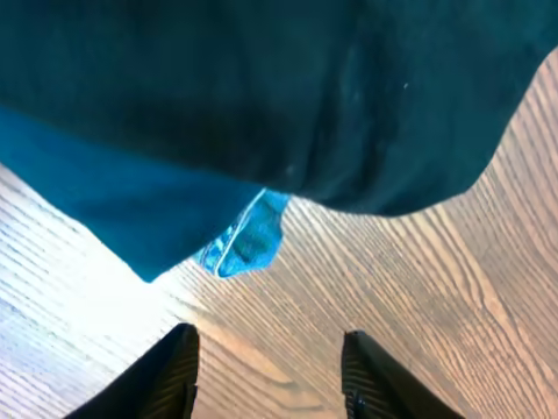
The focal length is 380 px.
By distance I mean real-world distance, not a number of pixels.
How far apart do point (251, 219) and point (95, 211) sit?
8.6 cm

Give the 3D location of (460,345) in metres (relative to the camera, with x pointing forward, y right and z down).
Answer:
(0.304, 0.146, 0.109)

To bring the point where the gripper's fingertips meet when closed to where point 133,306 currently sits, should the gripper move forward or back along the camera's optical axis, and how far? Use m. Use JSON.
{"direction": "forward", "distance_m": 0.143}

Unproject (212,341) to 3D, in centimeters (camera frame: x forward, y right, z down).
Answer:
(26.0, -4.6, 9.1)

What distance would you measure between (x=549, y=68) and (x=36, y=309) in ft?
1.118

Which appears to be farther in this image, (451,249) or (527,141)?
(451,249)

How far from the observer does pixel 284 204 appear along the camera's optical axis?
0.224 metres

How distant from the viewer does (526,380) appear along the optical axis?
0.336 metres

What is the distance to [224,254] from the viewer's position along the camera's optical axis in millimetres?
184

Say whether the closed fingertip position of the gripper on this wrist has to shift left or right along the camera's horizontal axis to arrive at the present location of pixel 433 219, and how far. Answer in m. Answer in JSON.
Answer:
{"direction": "right", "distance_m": 0.104}

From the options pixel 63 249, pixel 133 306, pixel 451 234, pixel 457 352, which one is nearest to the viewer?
pixel 63 249

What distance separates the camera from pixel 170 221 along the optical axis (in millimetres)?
138

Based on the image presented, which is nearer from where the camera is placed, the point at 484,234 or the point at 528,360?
the point at 484,234

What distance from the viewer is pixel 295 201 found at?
0.229 meters

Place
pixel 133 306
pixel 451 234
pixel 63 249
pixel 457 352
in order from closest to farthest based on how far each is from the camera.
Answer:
pixel 63 249
pixel 133 306
pixel 451 234
pixel 457 352

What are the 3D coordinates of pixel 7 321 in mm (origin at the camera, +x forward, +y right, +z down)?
(227, -167, 69)

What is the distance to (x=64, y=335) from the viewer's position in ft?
0.780

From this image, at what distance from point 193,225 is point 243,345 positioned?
154 mm

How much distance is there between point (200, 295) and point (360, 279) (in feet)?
0.356

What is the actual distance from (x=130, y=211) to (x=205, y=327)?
0.144 meters

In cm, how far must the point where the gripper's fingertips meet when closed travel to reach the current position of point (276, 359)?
19.6

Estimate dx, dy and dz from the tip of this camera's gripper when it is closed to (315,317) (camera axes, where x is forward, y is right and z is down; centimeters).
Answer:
(17.1, 2.8, 4.2)

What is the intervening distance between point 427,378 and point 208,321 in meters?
0.192

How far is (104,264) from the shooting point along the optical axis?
224mm

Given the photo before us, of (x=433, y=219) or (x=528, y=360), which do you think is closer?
(x=433, y=219)

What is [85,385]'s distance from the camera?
25.6 centimetres

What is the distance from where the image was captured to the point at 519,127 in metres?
0.236
